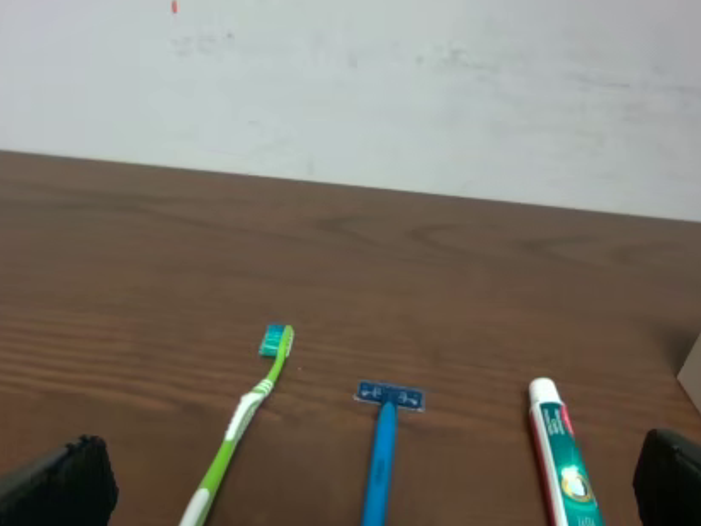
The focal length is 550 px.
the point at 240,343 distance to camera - 37.4 cm.
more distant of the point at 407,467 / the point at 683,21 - The point at 683,21.
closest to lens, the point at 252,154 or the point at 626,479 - The point at 626,479.
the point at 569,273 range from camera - 49.5 cm.
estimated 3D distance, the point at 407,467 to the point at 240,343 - 14.1 cm.
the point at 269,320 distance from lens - 39.8 cm.
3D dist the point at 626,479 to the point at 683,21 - 44.2 cm.
